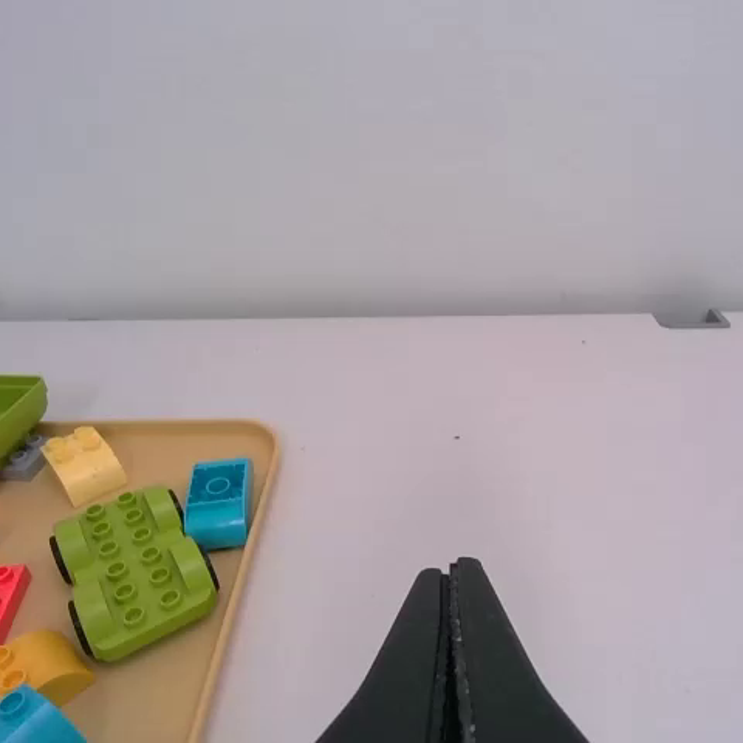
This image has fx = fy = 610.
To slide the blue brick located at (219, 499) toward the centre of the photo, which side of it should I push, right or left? left
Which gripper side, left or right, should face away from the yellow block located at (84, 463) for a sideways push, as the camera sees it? right
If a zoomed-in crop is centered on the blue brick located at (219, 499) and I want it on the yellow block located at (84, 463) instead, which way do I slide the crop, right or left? left
